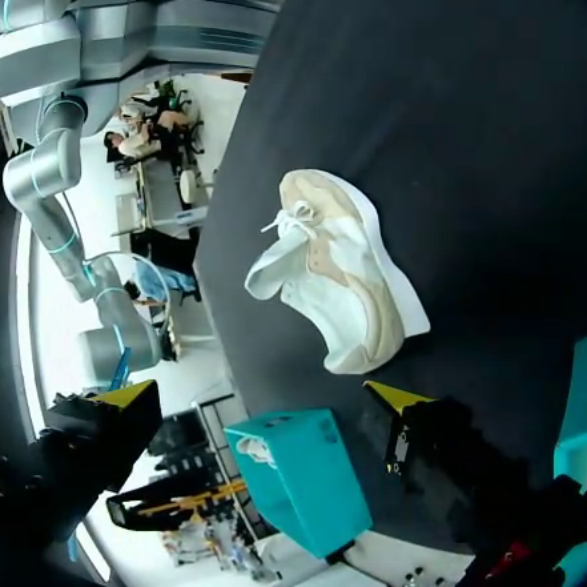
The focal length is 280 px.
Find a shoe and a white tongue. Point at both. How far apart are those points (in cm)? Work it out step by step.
Shoe: pixel (333, 272), depth: about 27.2 cm
White tongue: pixel (280, 262), depth: about 27.8 cm
Offset across the image: about 5.3 cm
Depth offset = 27.8 - 27.2 = 0.6 cm
Total distance = sqrt(offset across the image^2 + depth offset^2) = sqrt(5.3^2 + 0.6^2) = 5.3 cm
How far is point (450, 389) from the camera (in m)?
0.252
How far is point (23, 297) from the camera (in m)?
2.458
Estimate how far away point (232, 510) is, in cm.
213.0
